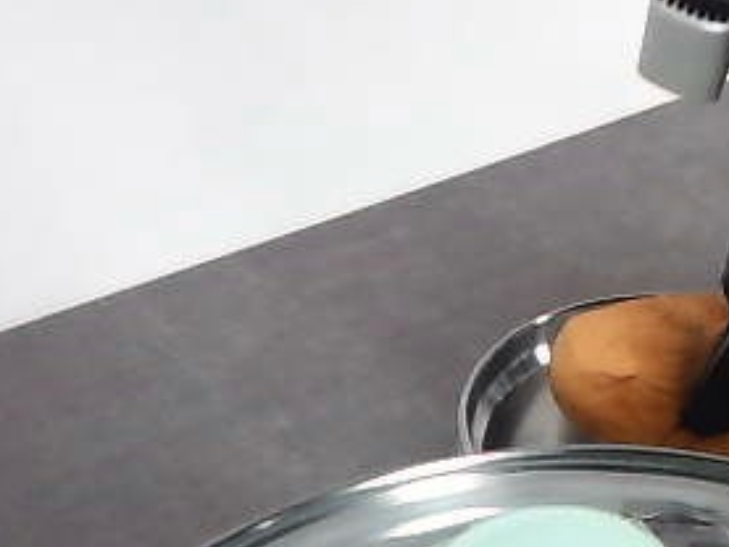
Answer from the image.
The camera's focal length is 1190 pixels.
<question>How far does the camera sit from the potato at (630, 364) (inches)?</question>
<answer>15.6 inches</answer>
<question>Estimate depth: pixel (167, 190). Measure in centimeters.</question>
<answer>74.6 centimeters</answer>
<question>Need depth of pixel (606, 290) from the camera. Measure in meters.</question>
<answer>0.724 meters</answer>
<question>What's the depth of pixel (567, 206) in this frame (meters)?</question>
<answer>0.814 meters</answer>
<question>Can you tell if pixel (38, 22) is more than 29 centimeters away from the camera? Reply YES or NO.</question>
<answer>YES</answer>
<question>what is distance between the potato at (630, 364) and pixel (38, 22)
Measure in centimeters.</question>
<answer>40.1 centimeters</answer>
